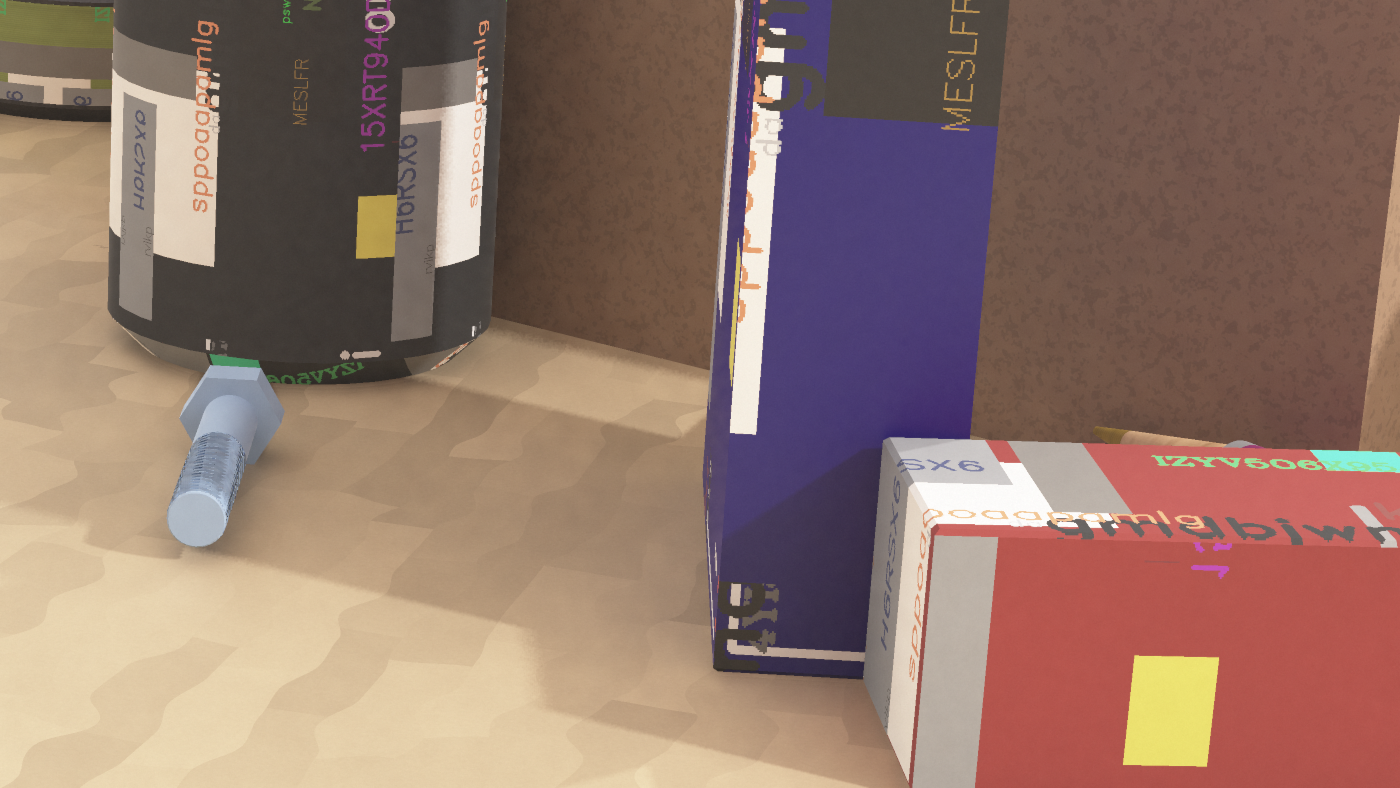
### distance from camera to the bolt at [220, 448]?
Roughly 23.7 inches.

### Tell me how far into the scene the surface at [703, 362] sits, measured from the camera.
Roughly 28.1 inches.

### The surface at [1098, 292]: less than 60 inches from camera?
Yes.

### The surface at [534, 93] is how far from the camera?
Roughly 28.5 inches.

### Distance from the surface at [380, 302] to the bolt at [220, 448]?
Roughly 3.3 inches.

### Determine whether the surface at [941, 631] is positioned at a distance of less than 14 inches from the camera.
No.

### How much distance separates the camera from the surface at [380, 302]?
Roughly 26.7 inches.

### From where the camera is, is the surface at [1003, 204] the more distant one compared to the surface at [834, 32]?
Yes.

